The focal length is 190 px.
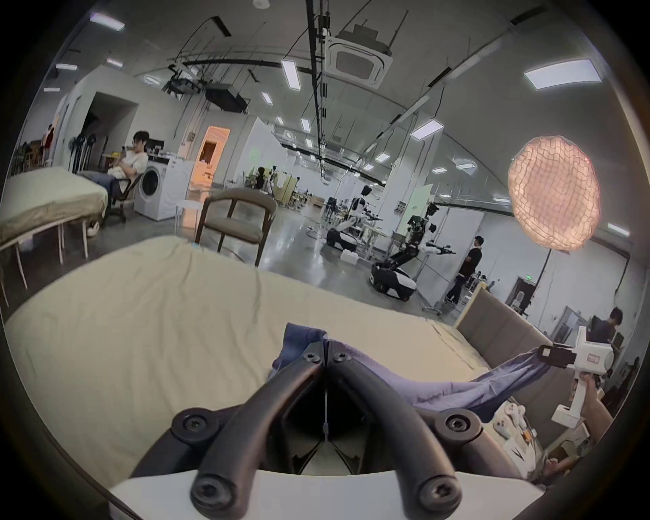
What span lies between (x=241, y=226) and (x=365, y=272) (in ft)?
7.855

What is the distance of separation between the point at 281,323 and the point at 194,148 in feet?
27.252

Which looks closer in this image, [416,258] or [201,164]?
[416,258]

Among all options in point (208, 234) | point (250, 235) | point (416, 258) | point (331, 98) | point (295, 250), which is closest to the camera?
point (250, 235)

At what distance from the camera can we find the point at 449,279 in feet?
8.463

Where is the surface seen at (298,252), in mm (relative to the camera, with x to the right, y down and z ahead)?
(-446, -141, 3194)

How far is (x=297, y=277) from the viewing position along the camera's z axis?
91.09 inches

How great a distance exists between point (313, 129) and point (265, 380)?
27.823ft

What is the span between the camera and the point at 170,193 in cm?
189.4

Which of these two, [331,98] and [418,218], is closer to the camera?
[418,218]

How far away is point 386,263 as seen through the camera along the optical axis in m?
2.794

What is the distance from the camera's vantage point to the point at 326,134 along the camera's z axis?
7347mm

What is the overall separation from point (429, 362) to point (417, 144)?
674.4 centimetres

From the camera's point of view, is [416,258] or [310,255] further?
[416,258]

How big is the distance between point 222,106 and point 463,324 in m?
8.408

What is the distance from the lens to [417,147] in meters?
5.191

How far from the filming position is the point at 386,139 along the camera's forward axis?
636.8 cm

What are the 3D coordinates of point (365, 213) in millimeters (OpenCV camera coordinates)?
(864, -1007, 4009)

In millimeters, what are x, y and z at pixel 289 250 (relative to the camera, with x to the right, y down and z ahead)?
(-582, -166, 3119)

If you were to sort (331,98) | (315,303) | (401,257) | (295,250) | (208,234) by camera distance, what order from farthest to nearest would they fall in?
(331,98)
(295,250)
(401,257)
(208,234)
(315,303)

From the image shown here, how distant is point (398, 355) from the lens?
0.672 metres

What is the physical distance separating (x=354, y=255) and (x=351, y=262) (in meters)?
0.147

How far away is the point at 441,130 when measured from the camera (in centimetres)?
483.0
